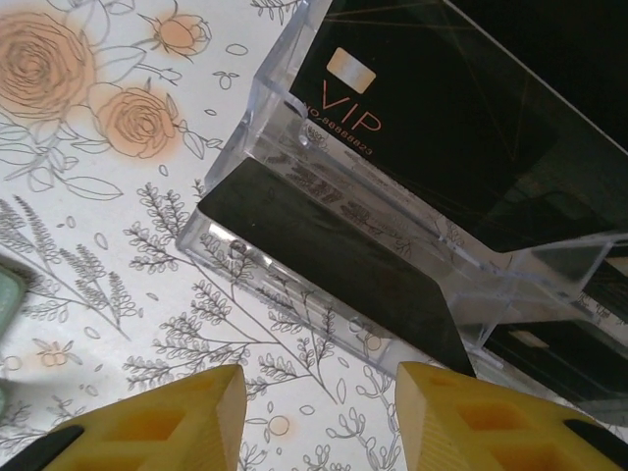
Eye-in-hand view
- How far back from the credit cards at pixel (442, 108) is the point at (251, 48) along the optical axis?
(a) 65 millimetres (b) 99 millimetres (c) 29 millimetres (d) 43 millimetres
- a
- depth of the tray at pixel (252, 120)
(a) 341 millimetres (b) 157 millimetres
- b
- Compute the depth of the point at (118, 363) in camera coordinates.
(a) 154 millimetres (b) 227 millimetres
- a
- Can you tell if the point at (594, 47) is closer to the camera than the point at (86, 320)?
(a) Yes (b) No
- a
